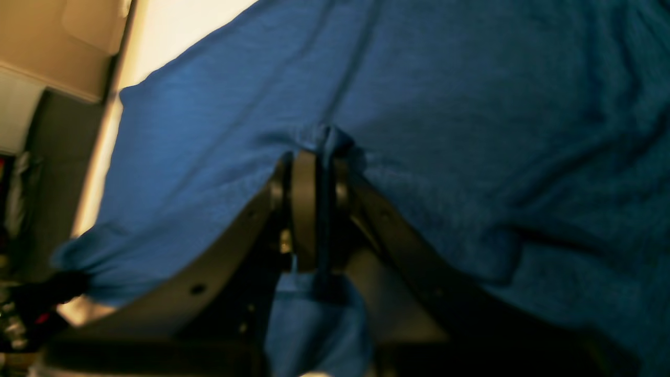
Measure the surface at (x=303, y=205) to the surface at (x=69, y=85), straight line. Answer in cm. No need to be exact. Answer in JSON. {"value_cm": 69}
please estimate depth for the surface at (x=149, y=54)
Answer in cm. No need to be exact. Answer in JSON. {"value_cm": 46}
What's the camera depth reading for the surface at (x=93, y=133)? Answer in cm. No need to be exact. Answer in JSON. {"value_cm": 54}
What's the depth of the surface at (x=69, y=85) in this frame? Answer in cm. No need to be exact. Answer in JSON. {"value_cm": 53}
is the surface at (x=122, y=42) further away than 80 centimeters from cam
Answer in JSON. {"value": false}
